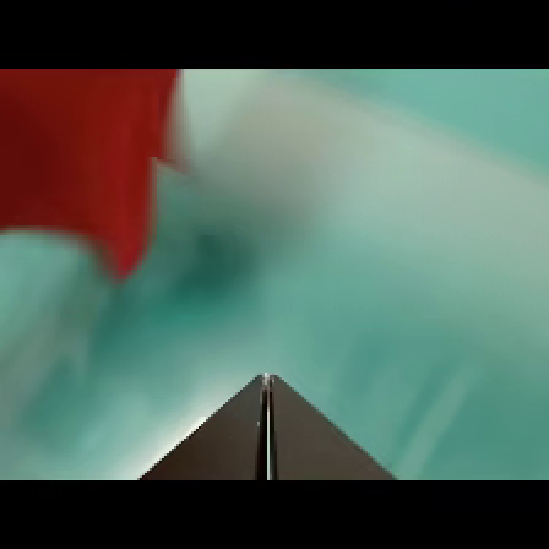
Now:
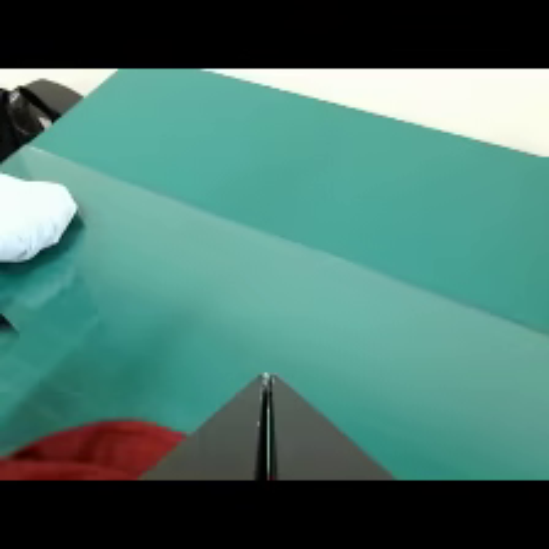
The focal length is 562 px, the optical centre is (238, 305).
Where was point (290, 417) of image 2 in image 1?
on the gripper
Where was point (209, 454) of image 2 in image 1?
on the gripper
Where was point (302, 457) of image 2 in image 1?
on the gripper
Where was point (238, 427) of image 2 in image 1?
on the gripper
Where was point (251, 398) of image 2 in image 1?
on the gripper
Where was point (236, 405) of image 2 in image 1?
on the gripper
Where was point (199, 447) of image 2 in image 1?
on the gripper
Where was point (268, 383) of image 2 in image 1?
on the gripper
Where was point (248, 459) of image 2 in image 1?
on the gripper
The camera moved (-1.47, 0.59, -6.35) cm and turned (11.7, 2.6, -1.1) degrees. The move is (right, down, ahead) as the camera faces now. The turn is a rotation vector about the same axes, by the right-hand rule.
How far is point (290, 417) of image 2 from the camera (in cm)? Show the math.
In image 1: it moves with the camera, so can't triangulate
Depth ≈ 13.3 cm
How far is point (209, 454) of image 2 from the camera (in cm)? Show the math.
In image 1: it moves with the camera, so can't triangulate
Depth ≈ 11.4 cm
